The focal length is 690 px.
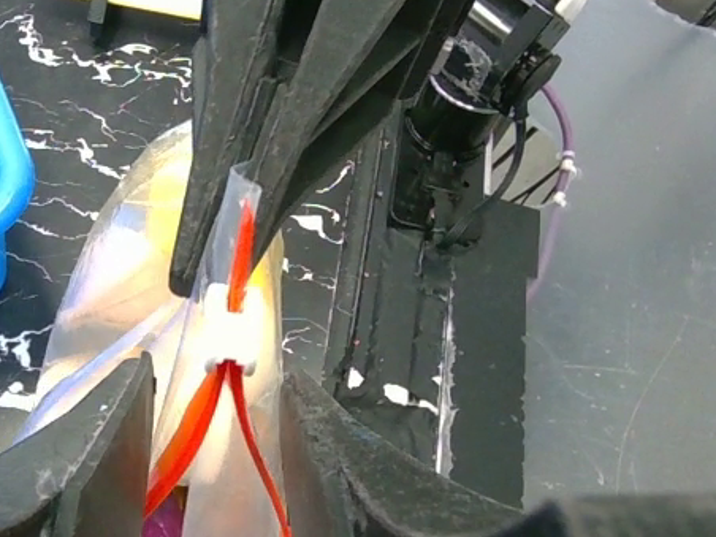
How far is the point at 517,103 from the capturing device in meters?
0.482

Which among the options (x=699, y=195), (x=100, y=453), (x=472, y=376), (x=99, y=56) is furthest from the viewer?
(x=699, y=195)

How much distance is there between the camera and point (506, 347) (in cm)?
49.1

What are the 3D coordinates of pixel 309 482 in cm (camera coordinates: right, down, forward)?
(-0.7, 3.1, 9.8)

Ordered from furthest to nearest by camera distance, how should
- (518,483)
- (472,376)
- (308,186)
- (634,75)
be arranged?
(634,75)
(472,376)
(518,483)
(308,186)

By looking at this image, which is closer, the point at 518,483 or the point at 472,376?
the point at 518,483

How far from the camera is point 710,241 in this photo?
595 mm

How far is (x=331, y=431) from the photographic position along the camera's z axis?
10.4 cm

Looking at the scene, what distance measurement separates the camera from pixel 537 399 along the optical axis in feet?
1.573

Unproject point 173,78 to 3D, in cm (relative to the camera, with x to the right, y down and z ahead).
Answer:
(-14.9, -15.4, 54.0)

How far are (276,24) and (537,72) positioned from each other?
1.190 ft

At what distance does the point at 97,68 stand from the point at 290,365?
0.289 m

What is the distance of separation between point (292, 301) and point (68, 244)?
15.8cm

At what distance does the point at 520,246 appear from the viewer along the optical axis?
0.540 m

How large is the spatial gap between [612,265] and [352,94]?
456 millimetres

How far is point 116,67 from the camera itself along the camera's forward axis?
53.0 cm

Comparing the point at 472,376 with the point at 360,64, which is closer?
the point at 360,64

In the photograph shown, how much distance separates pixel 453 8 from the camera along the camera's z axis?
16.7 cm

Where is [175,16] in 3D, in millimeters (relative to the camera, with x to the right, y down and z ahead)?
(-157, -216, 575)

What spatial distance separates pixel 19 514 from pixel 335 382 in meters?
0.387

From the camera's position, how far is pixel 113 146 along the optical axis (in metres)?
0.491

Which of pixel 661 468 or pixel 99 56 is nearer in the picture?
pixel 661 468

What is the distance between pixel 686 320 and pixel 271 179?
48.7cm
